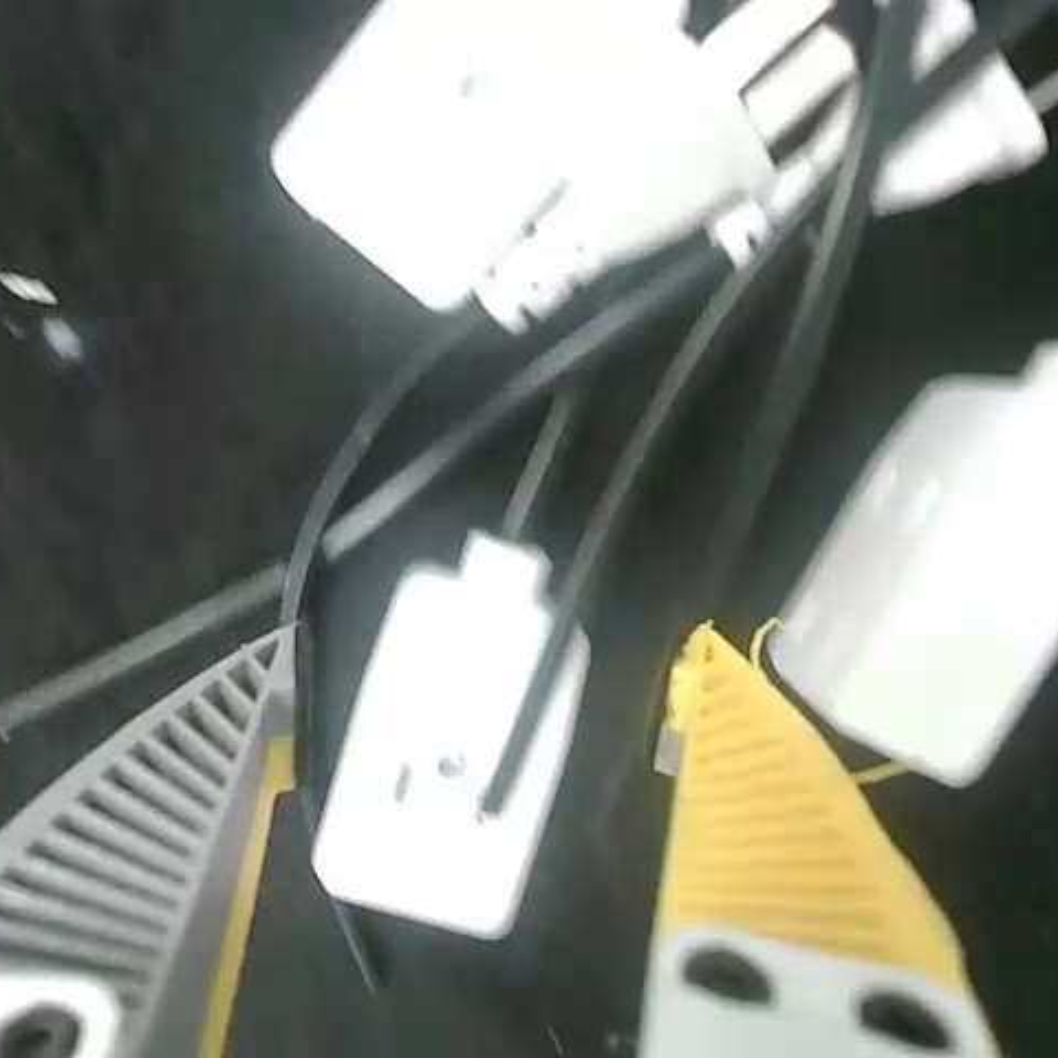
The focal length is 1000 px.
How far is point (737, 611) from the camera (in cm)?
14.8
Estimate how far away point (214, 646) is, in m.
0.160
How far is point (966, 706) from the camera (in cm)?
12.1
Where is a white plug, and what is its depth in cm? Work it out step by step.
Pixel: (404, 843)
Endpoints: (404, 914), (516, 547)
Apparent size = √((516 - 404)² + (914 - 547)²) = 384 px
Actual size ≈ 5.4 cm
Distance from the camera = focal length × actual size / apparent size = 1000 × 5.4 / 384 = 14.1 cm
